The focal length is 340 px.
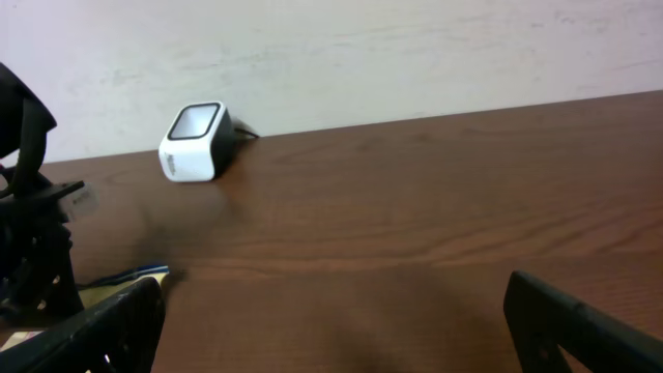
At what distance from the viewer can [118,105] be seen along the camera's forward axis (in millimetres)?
603

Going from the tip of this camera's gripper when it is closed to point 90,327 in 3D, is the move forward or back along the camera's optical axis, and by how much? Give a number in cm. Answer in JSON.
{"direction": "back", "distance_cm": 2.6}

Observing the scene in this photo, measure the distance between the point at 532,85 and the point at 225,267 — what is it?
0.55 meters

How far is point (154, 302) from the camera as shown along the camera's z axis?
89 mm

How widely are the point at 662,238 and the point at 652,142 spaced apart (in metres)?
0.20

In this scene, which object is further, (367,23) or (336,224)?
(367,23)

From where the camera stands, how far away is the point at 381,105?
57.6cm

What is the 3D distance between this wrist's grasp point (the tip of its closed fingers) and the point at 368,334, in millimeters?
186

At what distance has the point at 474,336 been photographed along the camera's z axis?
0.24 meters

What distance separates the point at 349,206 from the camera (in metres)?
0.40

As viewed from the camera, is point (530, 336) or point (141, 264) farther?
point (141, 264)

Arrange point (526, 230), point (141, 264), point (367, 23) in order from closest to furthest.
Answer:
point (526, 230), point (141, 264), point (367, 23)

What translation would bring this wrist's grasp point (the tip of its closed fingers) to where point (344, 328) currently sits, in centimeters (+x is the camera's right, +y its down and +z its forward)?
(1.3, 7.9, 17.1)

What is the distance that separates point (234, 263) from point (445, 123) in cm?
40.0

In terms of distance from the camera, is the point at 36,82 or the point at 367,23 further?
the point at 36,82

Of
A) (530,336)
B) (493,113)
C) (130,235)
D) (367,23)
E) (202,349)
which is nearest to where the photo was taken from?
(530,336)

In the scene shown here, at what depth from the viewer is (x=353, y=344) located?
0.832 ft

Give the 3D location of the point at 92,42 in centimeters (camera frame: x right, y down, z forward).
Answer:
(-38.8, -23.3, 54.7)

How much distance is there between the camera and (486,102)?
56.5cm

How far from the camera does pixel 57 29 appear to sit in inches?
21.26

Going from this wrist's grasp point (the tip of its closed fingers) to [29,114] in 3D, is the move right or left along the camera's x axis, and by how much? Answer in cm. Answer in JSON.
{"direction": "left", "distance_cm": 18.7}

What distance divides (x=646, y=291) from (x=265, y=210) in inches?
14.38

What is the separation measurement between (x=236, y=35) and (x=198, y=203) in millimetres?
273

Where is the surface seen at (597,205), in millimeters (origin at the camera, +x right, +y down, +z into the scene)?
(276, 21, 341)

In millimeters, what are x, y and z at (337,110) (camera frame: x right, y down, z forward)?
(15, -130, 586)

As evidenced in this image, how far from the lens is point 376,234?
354 millimetres

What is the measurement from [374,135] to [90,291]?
1.415ft
